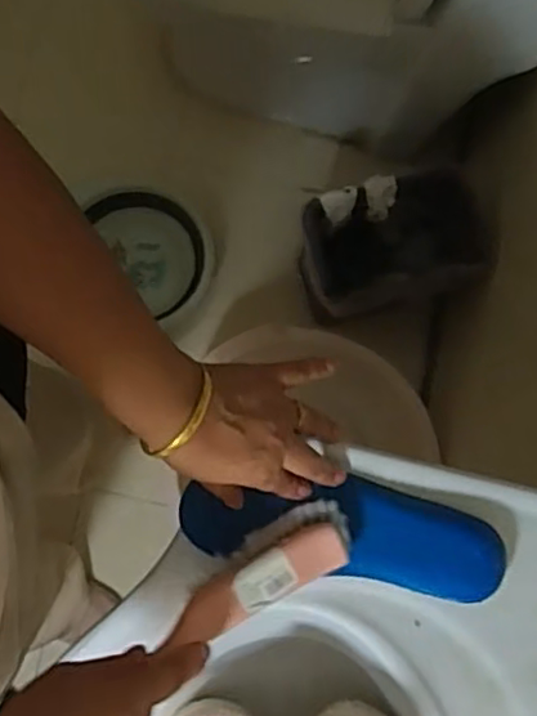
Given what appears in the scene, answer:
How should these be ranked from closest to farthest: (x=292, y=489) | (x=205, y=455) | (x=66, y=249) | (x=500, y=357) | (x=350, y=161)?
(x=66, y=249), (x=205, y=455), (x=292, y=489), (x=500, y=357), (x=350, y=161)

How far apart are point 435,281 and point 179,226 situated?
0.441m

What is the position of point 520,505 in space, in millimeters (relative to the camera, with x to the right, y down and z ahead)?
(177, 101, 548)

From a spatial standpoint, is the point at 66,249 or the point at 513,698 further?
the point at 513,698

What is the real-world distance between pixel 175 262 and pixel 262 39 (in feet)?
1.276

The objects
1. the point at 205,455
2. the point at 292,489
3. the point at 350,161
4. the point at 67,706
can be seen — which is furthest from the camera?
the point at 350,161

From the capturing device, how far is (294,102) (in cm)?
122.3

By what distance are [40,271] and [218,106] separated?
0.995 metres

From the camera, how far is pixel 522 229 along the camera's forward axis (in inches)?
42.16

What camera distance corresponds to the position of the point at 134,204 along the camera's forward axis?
122.3 centimetres

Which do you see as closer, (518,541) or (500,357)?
(518,541)

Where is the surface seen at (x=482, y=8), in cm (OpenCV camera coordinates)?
(24.8, -41.0, 84.1)

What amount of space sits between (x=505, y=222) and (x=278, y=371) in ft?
2.404

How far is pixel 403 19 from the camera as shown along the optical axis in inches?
35.21

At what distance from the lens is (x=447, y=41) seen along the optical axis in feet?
2.993

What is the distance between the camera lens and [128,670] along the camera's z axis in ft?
1.413

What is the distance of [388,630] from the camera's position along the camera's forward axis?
0.536m

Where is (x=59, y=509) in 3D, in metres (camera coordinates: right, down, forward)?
(-0.309, 0.217, 1.103)

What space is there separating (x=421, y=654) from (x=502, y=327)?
0.670m

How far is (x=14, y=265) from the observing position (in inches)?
12.76

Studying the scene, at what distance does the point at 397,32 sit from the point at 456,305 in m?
0.426

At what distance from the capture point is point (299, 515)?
518 mm
